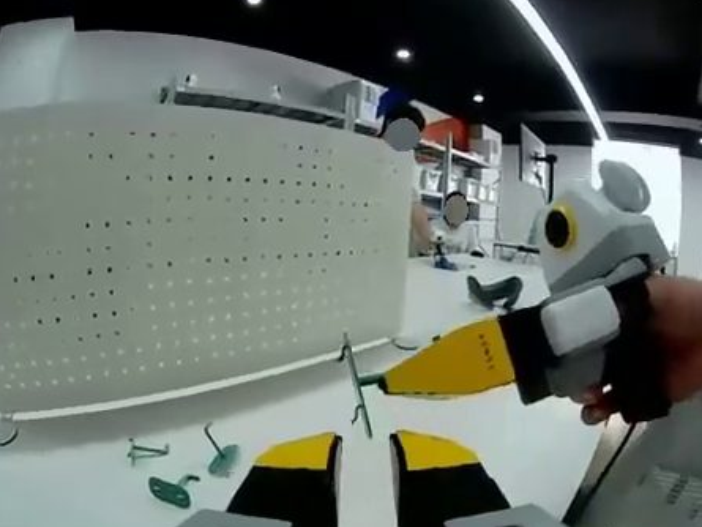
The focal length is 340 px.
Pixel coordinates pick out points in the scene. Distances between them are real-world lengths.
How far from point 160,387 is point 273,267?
9.10 inches

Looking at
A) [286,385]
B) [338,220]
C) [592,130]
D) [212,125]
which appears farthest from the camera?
[592,130]

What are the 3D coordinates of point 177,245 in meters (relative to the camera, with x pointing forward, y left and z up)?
(0.365, 0.209, 0.024)

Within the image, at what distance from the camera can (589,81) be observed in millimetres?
2863

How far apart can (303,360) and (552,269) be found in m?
0.418

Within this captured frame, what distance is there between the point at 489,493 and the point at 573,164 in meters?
5.892

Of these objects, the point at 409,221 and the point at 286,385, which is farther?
the point at 409,221

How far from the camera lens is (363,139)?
519mm

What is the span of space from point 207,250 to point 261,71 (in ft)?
9.937

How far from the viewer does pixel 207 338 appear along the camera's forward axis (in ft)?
1.331

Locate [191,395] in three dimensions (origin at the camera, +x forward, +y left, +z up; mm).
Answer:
(391, 218, -176)

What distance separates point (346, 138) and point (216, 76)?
2720mm

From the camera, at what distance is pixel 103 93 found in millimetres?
1836

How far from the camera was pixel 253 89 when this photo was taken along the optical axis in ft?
8.873

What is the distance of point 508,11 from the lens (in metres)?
2.170

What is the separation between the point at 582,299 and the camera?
0.104 meters

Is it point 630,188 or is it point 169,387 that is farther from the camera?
point 169,387

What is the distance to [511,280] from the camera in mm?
907

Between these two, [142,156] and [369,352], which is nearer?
[142,156]

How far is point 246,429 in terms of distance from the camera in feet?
1.108

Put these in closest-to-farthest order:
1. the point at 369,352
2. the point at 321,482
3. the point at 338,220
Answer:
1. the point at 321,482
2. the point at 338,220
3. the point at 369,352

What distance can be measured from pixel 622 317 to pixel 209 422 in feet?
1.331

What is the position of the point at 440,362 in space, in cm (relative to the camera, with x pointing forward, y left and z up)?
(11.3, -3.2, -3.5)
